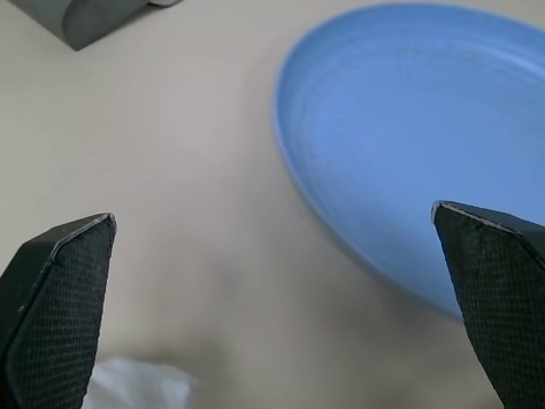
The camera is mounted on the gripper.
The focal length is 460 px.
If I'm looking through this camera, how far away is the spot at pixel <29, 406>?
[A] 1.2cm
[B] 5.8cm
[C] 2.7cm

B

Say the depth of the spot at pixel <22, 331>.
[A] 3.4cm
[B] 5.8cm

B

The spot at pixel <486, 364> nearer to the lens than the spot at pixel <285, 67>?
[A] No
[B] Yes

B

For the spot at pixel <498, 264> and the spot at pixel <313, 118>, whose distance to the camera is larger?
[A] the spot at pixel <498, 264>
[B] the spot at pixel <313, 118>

B

